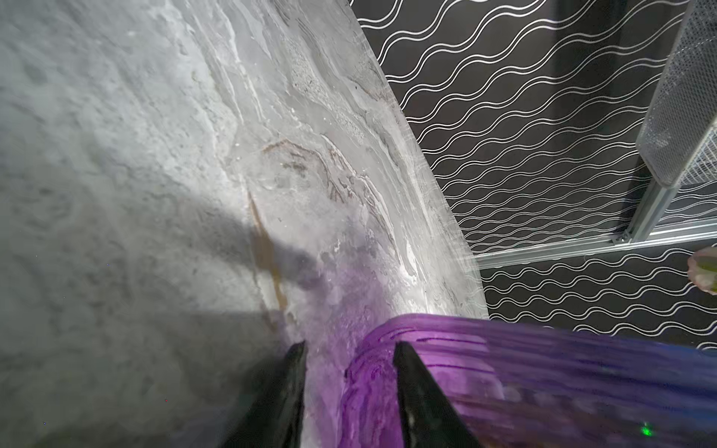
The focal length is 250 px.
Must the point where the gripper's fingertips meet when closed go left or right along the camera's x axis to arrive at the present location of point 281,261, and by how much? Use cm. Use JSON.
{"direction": "left", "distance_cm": 3.1}

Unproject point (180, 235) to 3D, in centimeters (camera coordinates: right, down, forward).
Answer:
(-5.3, 0.7, 7.8)

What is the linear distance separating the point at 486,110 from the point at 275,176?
434mm

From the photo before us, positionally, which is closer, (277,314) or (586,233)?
(277,314)

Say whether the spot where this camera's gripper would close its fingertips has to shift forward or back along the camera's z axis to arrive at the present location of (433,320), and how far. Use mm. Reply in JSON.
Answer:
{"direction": "forward", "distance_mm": 53}

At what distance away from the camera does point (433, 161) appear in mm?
523

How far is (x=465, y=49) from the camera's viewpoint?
35.2 centimetres

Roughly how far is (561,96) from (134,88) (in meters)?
0.54

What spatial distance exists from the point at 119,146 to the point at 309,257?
0.264 feet

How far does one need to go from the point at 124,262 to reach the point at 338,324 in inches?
3.83

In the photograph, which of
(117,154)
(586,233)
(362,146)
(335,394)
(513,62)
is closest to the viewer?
(117,154)

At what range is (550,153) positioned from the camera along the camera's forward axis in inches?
19.64

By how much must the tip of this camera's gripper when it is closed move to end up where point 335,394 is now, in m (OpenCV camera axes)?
(-0.008, 0.032, 0.027)

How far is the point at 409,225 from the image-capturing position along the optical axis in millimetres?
279

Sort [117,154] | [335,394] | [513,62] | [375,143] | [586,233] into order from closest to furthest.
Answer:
[117,154] → [335,394] → [375,143] → [513,62] → [586,233]

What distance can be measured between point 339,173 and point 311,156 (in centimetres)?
2.9

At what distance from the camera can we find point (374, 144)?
0.792 ft

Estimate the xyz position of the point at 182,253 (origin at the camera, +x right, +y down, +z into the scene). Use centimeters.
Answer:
(-5.2, 1.3, 7.7)

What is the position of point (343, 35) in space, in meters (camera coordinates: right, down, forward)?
(-0.009, -0.151, 0.231)

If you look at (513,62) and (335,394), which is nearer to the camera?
(335,394)

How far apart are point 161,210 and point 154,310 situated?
0.03m

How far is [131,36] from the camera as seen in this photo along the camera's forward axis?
0.254 feet

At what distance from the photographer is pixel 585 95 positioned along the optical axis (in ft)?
1.31

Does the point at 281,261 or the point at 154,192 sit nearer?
the point at 154,192

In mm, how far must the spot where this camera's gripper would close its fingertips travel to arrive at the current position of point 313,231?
60

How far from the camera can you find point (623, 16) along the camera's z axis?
1.042 ft

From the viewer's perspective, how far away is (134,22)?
3.11 inches
